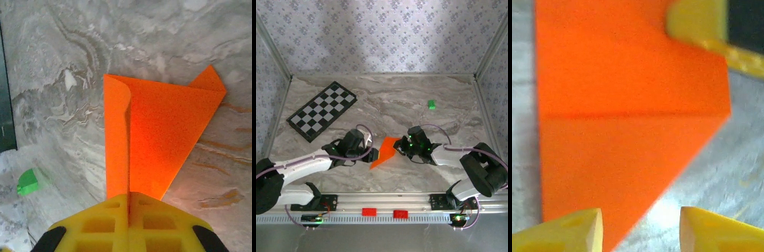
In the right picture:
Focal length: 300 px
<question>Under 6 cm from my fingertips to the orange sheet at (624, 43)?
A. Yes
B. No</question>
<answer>B.</answer>
